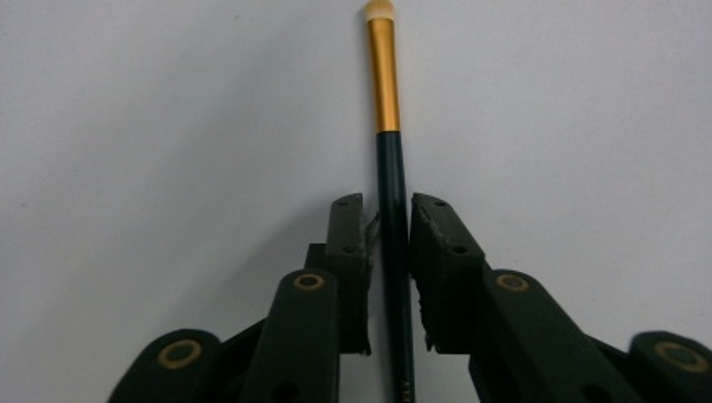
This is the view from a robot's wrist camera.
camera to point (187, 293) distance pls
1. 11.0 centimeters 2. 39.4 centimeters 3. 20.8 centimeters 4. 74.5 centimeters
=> 1.
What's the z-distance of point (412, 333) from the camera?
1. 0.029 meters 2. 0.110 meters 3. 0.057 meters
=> 2.
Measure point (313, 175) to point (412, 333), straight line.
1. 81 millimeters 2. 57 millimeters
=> 2.
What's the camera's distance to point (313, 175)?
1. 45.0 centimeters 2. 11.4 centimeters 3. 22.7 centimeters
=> 2.
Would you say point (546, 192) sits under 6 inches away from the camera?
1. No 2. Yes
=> 2.
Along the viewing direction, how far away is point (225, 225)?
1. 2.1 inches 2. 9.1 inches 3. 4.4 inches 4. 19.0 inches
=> 3.
